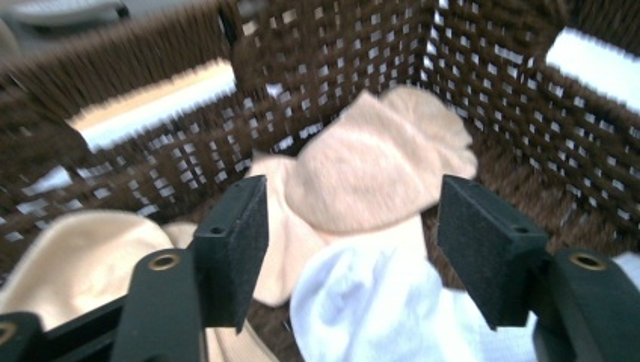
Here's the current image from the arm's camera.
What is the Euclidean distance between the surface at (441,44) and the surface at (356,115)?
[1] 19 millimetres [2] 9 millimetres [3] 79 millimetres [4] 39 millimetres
3

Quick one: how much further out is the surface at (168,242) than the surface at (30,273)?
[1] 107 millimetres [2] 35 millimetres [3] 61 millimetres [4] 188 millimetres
2

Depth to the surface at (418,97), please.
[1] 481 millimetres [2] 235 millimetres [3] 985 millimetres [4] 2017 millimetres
2

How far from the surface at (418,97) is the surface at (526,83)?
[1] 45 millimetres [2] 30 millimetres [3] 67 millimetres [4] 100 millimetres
3

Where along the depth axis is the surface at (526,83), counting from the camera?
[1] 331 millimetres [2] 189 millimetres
2

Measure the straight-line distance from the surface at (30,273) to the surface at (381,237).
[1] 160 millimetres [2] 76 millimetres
1

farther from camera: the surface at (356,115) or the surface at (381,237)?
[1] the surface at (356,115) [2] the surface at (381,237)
1

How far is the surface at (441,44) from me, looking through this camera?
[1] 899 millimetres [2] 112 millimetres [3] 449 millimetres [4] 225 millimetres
4

